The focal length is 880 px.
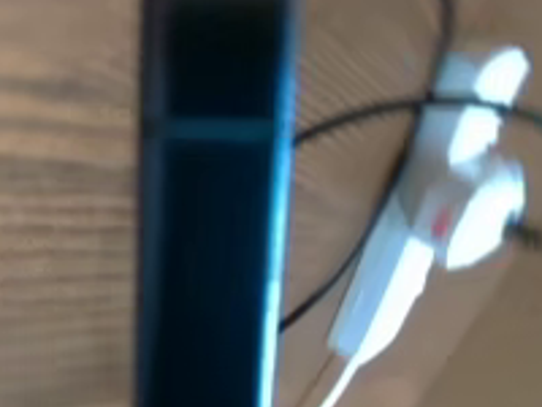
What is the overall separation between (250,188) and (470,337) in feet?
3.098

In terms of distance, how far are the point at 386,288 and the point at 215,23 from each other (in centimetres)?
48.2

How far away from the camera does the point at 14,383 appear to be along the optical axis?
0.987 ft

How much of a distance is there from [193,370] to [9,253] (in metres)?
0.217

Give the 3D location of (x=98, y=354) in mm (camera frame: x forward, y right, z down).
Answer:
(339, -68, 59)

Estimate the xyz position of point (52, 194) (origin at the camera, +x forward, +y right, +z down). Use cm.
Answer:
(26.6, -6.7, -0.3)

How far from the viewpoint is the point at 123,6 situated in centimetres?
25.0

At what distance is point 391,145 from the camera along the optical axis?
0.478m

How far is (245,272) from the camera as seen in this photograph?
2.28 inches

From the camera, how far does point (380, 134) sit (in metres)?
0.457

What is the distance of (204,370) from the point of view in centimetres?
5.9

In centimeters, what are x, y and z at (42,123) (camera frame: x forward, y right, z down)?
(24.5, -6.5, -2.3)

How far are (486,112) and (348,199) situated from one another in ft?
0.290

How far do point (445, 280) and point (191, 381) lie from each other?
2.330ft

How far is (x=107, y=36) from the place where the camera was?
251 mm

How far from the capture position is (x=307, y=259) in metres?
0.465

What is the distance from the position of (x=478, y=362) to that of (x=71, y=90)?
78.8 centimetres

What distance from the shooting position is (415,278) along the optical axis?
1.778 feet
